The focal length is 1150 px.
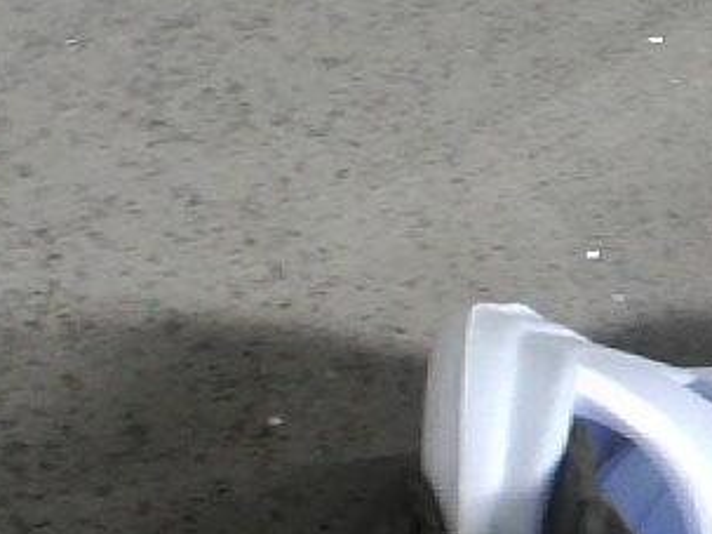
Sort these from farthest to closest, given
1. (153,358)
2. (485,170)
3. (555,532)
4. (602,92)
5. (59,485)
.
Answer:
(602,92) > (485,170) > (153,358) > (59,485) > (555,532)

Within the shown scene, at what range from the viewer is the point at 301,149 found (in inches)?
11.07

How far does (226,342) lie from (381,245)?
5.6cm

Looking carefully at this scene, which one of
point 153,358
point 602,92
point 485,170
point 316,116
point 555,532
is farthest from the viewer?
point 602,92

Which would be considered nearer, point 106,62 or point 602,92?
point 106,62

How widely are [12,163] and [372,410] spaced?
9.4cm

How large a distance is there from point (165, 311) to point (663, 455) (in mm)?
124

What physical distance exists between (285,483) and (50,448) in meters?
0.051

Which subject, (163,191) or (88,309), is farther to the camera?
(163,191)

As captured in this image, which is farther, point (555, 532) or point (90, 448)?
point (90, 448)

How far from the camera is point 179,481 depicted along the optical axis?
230mm

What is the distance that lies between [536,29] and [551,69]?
0.046ft

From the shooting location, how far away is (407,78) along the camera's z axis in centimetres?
31.7

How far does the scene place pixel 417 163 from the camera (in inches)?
12.10

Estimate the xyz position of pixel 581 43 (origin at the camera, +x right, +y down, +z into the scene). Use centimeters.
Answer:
(7.6, -7.5, 38.4)

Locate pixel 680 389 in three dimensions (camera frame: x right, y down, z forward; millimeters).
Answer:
(45, 17, 155)

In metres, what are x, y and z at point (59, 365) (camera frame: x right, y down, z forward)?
(-0.054, 0.018, 0.222)

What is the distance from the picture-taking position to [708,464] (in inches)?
5.74

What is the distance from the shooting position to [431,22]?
33.1 cm

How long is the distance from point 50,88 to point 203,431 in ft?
0.246

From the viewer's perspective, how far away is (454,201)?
1.025 ft

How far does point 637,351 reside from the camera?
1.140 feet

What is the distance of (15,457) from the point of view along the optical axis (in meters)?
0.211
